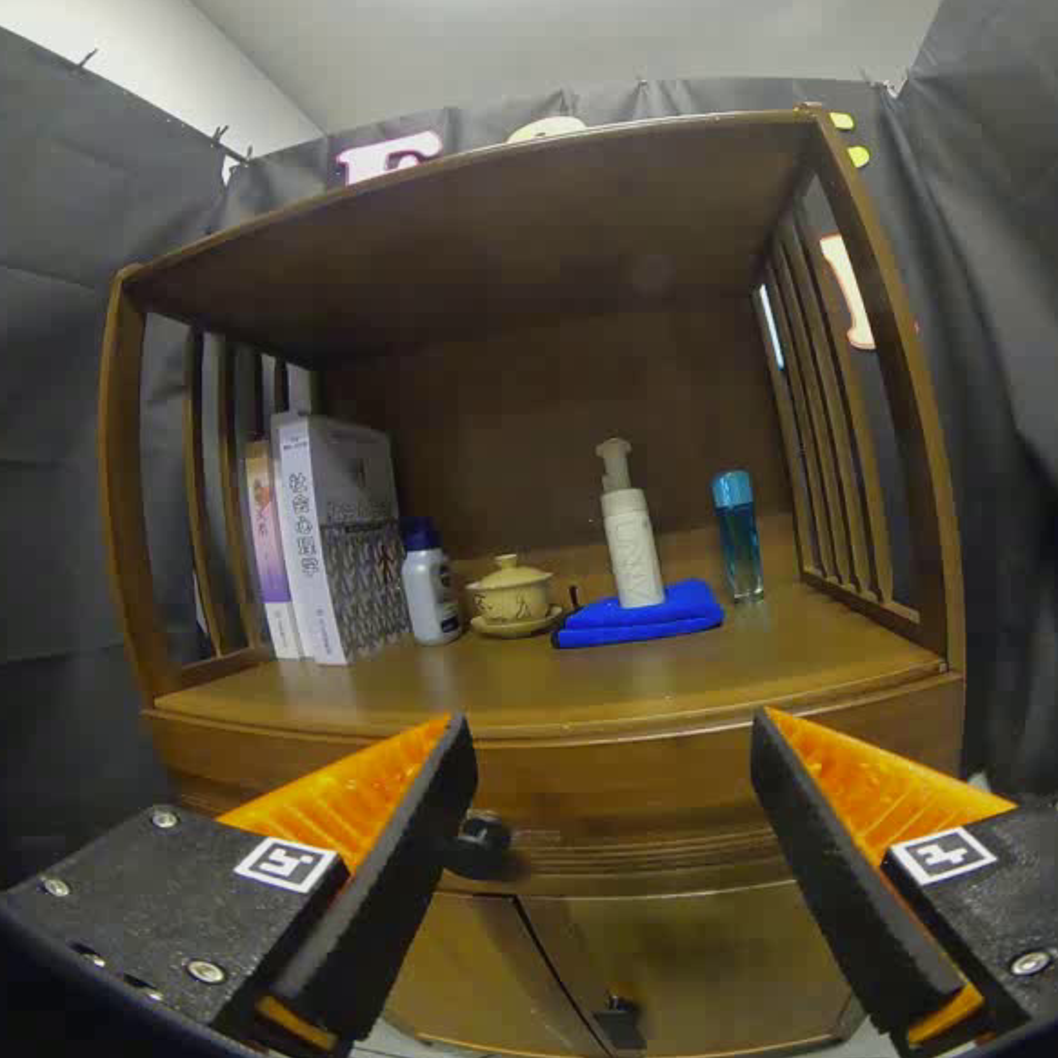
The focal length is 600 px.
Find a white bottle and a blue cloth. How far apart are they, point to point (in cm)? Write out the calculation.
White bottle: pixel (431, 604), depth ~ 58.7 cm
Blue cloth: pixel (609, 622), depth ~ 51.3 cm
Offset across the image ~ 18.5 cm
Depth offset = 58.7 - 51.3 = 7.4 cm
Total distance = sqrt(offset across the image**2 + depth offset**2) = sqrt(18.5**2 + 7.4**2) = 19.9 cm
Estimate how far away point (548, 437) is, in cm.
73.0
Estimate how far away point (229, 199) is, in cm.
114.9
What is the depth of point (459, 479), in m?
0.731
